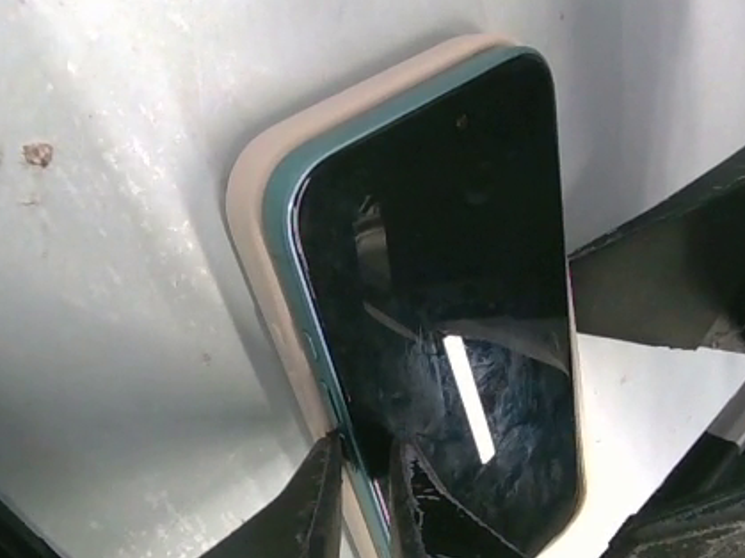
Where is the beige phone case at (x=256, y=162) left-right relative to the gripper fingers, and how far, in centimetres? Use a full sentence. The lateral move that lines the hand up with the beige phone case at (x=256, y=162) is 1.8 cm left.
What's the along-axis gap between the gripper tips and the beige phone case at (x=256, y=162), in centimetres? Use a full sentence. Moving straight along its axis, the tool tip reaches the level of the beige phone case at (x=256, y=162) after 2.1 cm.
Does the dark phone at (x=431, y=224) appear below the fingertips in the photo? No.
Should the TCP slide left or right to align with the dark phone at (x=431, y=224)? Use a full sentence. To bring the tool in line with the dark phone at (x=431, y=224), nudge it right.
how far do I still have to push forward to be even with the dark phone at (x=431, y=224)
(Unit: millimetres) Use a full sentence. To be level with the dark phone at (x=431, y=224), the gripper must still advance 25 mm.
